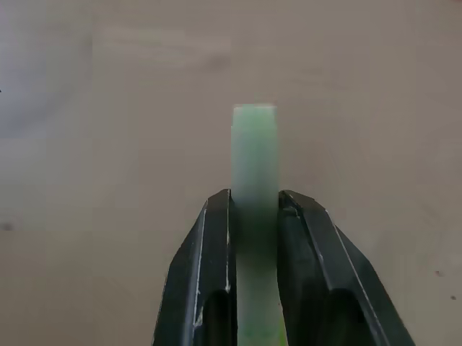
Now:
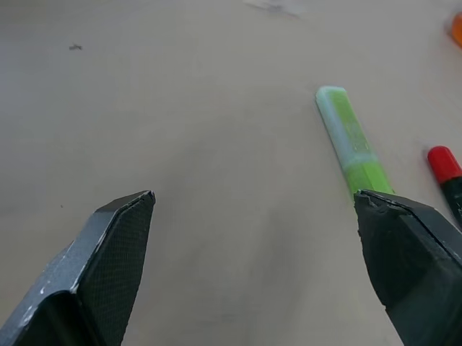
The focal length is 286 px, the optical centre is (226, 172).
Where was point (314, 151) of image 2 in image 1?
hidden
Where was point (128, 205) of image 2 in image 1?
on the gripper
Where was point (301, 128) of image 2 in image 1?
hidden
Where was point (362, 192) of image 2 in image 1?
on the gripper
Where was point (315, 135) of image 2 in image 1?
hidden
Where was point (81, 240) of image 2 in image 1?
on the gripper
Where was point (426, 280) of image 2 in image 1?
on the gripper
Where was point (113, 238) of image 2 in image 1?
on the gripper
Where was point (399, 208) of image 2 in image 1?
on the gripper
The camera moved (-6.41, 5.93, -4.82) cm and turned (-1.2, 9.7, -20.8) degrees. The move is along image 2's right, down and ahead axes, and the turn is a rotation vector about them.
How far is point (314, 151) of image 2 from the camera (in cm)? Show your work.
Same point in image 1: hidden, so can't triangulate
Depth by eye: about 21.1 cm
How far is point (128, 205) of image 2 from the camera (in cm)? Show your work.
Same point in image 1: it moves with the camera, so can't triangulate
Depth by eye: about 8.1 cm
